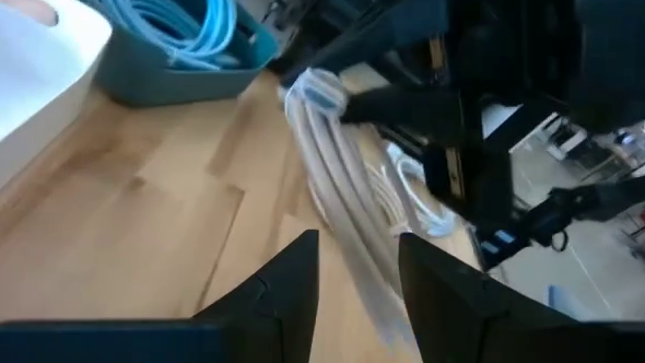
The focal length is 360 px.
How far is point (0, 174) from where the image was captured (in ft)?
0.678

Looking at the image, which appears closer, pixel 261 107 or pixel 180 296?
pixel 180 296

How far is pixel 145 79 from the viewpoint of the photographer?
12.29 inches

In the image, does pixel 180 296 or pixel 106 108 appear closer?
pixel 180 296

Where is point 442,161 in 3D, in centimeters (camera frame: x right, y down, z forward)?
(7.7, -1.3, 22.7)

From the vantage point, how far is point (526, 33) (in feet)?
0.513

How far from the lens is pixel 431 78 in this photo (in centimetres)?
18.8

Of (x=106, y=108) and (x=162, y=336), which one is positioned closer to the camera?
(x=162, y=336)

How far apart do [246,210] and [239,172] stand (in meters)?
0.048

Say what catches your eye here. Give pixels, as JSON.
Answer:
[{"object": "strands", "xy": [341, 194]}]

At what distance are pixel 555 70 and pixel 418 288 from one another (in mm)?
113

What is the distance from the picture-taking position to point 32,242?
21.3cm

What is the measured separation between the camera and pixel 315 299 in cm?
9.5

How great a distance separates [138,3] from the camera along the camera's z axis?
1.252ft

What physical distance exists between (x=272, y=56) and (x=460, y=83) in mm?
309

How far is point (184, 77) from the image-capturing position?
337 millimetres

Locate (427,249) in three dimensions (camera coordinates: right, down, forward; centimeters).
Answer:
(2.7, 1.7, 9.0)

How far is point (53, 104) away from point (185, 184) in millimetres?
112
